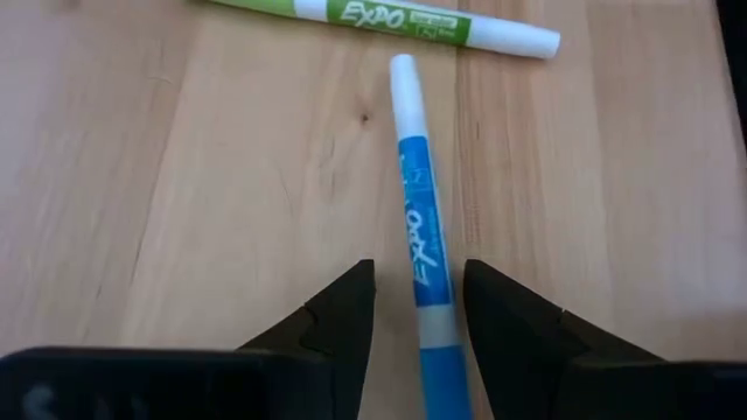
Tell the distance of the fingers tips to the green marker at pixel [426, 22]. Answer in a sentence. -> I estimate 8.4cm.
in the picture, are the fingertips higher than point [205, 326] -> Yes.
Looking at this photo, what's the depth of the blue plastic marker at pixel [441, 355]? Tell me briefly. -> Estimated at 9.8cm.
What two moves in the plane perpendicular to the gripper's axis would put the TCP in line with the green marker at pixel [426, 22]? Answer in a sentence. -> Move the gripper 0.6cm right and 7.2cm up.
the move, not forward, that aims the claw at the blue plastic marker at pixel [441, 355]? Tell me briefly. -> About 0.7cm right and 1.3cm down.
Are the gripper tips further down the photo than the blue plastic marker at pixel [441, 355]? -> No.
